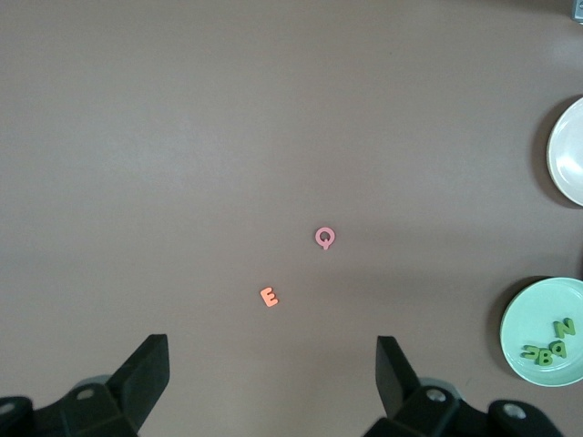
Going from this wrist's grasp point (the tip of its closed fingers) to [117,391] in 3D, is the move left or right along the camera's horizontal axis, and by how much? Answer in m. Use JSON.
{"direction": "left", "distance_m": 0.047}

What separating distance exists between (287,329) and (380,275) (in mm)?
191

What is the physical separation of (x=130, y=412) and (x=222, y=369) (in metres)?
0.562

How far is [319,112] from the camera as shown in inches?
23.52

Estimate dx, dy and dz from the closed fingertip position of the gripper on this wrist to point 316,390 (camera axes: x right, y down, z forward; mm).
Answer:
(51, 246, 480)

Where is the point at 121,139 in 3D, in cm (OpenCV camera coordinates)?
(-29.3, -14.0, 59.5)

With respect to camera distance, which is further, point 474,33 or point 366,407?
point 366,407

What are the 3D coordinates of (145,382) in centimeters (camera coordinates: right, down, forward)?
(-5.4, 5.9, 12.8)

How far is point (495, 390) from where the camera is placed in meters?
0.650

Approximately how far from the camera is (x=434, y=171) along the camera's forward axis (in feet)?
2.003

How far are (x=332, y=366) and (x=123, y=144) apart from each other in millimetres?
535

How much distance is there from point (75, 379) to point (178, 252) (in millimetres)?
304

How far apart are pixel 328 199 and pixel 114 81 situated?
1.349 ft

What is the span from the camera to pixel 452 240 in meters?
0.623

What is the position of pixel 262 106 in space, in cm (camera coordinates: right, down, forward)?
(-5.3, -19.5, 59.4)

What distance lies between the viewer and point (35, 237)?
0.608 m

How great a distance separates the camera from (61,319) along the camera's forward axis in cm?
62.3

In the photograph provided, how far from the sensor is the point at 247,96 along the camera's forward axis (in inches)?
23.31

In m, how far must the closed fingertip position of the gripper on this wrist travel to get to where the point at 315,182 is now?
0.466

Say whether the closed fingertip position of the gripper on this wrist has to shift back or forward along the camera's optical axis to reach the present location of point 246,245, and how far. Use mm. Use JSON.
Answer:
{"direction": "forward", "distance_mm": 452}

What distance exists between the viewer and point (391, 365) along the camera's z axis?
0.126 meters

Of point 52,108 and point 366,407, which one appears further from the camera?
point 366,407

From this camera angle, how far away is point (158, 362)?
0.140m

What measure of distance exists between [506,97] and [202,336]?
674mm
